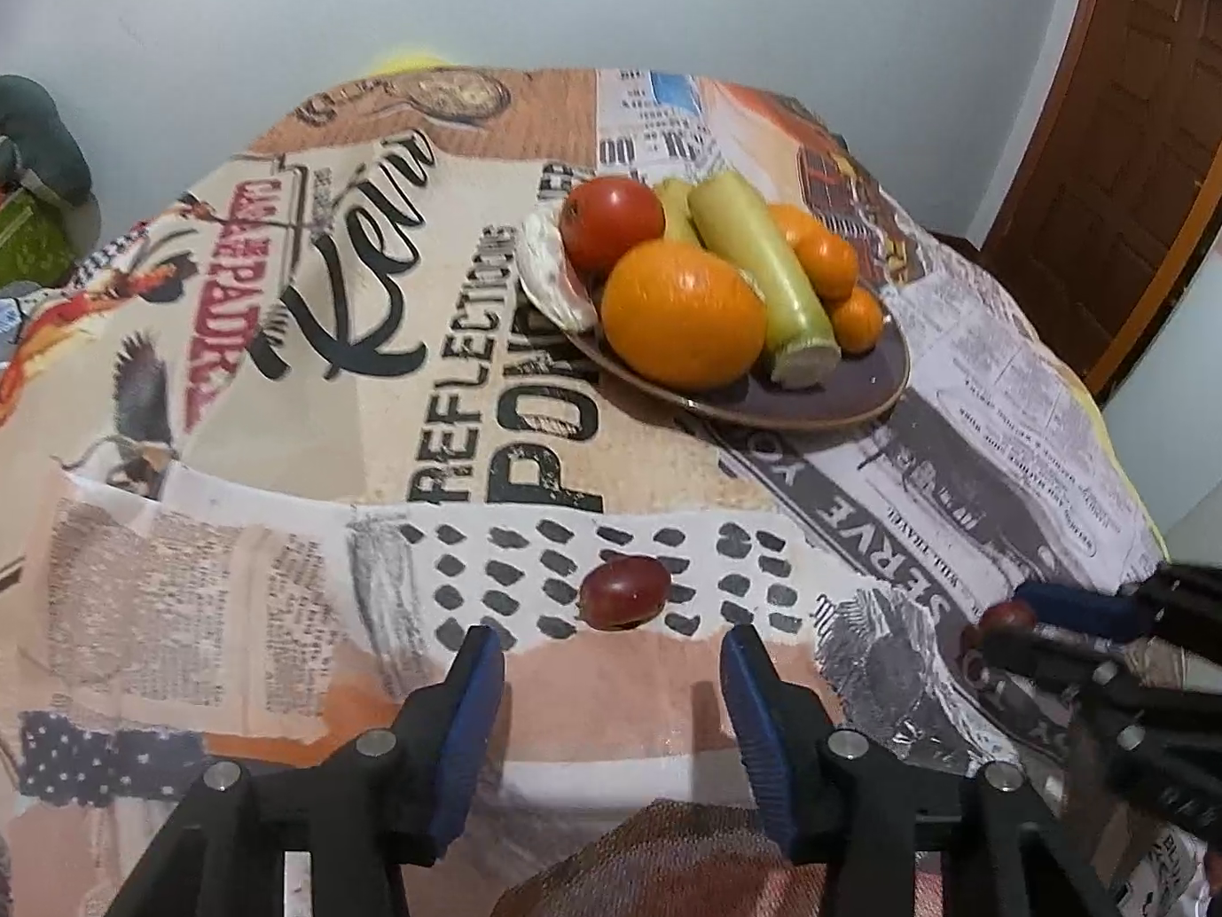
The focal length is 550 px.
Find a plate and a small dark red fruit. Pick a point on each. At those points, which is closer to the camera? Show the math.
Plate: pixel (827, 395), depth ~ 23.6 cm
Small dark red fruit: pixel (623, 591), depth ~ 15.8 cm
Comparison: 15.8 < 23.6
Closer: small dark red fruit
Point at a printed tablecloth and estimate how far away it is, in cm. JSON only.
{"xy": [455, 462], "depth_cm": 19.3}
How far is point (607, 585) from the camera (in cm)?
15.8
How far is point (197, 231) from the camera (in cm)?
24.3
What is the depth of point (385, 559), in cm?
16.8
